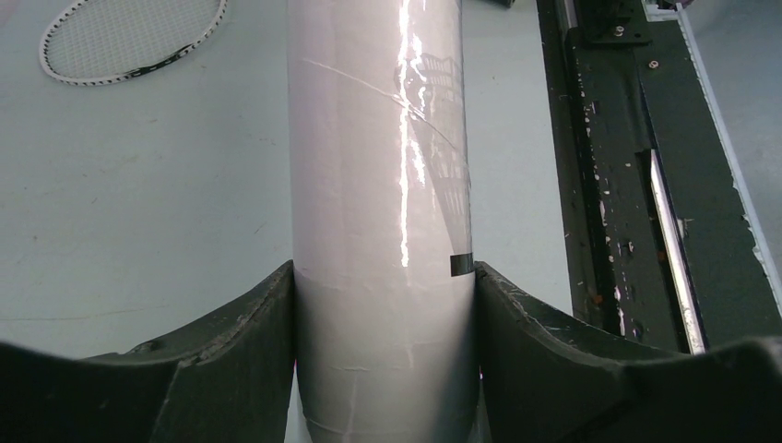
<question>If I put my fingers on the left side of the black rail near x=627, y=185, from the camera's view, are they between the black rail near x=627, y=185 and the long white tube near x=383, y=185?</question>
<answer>Yes.</answer>
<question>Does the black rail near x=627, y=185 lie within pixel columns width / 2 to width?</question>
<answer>Yes.</answer>
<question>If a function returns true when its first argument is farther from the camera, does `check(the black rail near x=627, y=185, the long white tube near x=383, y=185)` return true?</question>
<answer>Yes.</answer>
